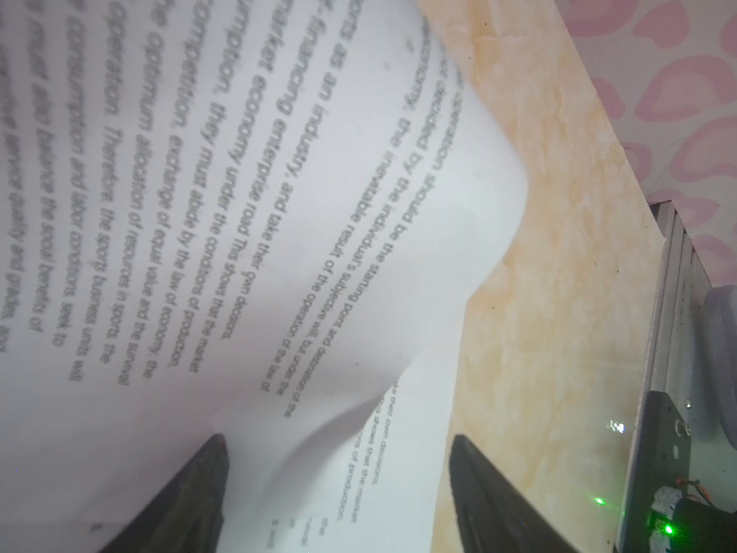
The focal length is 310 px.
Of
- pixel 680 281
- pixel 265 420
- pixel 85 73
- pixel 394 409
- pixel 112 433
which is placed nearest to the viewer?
pixel 85 73

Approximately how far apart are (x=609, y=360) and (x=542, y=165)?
148 millimetres

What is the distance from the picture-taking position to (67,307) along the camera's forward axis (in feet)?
0.229

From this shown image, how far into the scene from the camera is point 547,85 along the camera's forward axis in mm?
243

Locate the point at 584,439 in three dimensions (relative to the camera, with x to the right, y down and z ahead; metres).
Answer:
(0.142, 0.102, 0.224)

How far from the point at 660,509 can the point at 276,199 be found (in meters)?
0.332

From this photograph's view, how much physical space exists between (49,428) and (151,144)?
70 millimetres

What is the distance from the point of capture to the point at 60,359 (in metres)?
0.070

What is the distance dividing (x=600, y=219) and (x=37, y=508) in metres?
0.351

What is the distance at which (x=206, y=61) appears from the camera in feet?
0.195

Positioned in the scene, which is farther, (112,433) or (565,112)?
(565,112)

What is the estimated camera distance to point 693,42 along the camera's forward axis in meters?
0.298

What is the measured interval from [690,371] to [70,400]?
0.483 metres

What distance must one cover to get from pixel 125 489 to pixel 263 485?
38 mm

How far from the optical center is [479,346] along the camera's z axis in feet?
0.559

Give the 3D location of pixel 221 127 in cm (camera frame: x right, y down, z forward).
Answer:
(-3.2, -3.0, 6.5)

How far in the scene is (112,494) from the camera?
7.5cm

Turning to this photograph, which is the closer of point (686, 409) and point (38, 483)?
point (38, 483)

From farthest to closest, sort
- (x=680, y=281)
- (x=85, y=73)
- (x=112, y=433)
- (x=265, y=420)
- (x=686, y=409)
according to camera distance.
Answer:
1. (x=680, y=281)
2. (x=686, y=409)
3. (x=265, y=420)
4. (x=112, y=433)
5. (x=85, y=73)

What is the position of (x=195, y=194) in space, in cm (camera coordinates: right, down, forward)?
(-4.1, -1.8, 6.9)

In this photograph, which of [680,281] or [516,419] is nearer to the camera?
[516,419]

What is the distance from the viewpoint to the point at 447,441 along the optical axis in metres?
0.151

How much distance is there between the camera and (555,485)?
19.9cm
